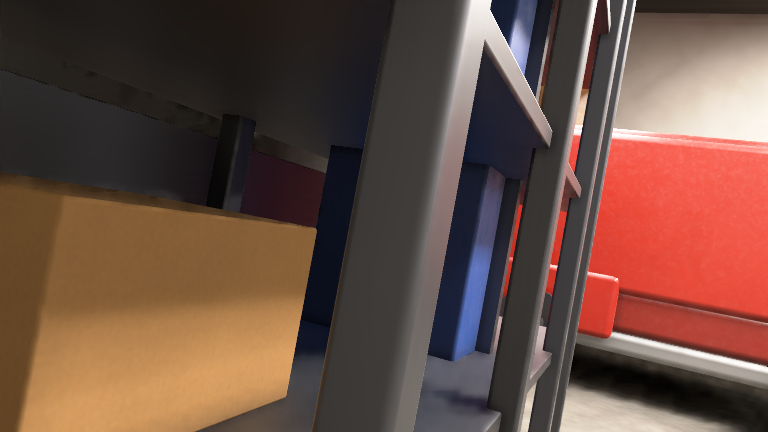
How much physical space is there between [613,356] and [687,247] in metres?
2.122

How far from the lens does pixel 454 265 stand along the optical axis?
130.9 cm

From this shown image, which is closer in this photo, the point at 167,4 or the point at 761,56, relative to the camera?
the point at 167,4

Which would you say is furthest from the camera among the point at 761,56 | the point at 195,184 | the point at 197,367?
the point at 761,56

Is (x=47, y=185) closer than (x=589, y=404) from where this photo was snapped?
Yes

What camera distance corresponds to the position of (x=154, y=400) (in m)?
0.589

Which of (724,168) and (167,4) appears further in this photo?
(724,168)

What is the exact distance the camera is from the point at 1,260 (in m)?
0.480

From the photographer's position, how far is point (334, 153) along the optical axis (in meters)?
1.462

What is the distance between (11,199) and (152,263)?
0.133 meters

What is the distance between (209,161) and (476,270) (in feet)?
2.256

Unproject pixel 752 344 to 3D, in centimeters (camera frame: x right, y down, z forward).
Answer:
(193.8, 67.6, 293.2)

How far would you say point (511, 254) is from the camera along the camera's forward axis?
3.434 metres

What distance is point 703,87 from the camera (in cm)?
577.8

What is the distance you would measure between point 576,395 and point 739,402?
60.45 inches

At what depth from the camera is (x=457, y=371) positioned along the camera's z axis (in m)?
1.207

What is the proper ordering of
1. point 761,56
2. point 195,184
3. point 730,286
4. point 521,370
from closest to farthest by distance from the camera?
point 521,370, point 195,184, point 730,286, point 761,56

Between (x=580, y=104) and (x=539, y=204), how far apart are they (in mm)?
4397

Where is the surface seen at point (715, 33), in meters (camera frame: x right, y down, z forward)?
(3.434, -1.891, 5.777)

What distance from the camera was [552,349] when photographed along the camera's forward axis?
165.3 centimetres

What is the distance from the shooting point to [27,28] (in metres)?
0.788

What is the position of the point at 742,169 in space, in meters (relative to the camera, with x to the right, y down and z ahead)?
(1.924, -0.250, 2.993)

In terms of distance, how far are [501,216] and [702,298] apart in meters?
2.133
